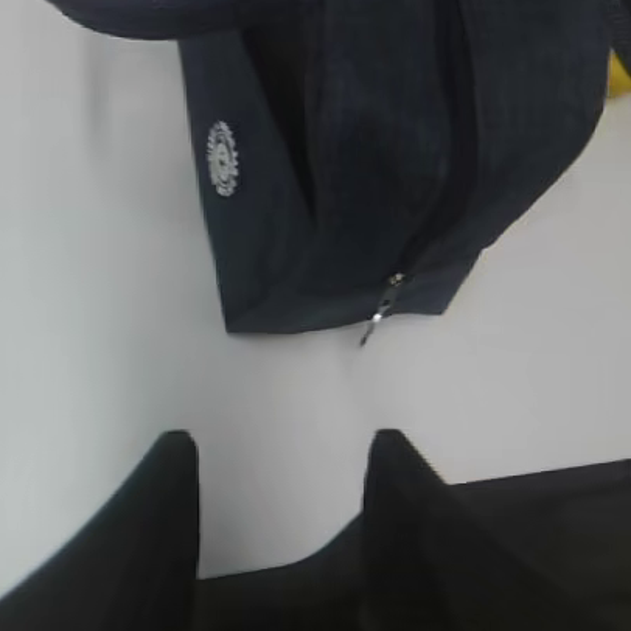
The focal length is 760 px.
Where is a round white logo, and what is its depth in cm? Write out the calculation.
Location: (221, 149)
Opposite edges: (223, 122), (223, 196)
Size in pixels = 196 - 122 = 74 px
Real size: about 3.5 cm
Depth = focal length * real size / size in pixels = 760 * 3.5 / 74 = 35.9 cm
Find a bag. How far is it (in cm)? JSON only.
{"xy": [393, 90], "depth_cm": 24.6}
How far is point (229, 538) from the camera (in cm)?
36.6
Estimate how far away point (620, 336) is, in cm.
42.6
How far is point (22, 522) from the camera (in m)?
0.355
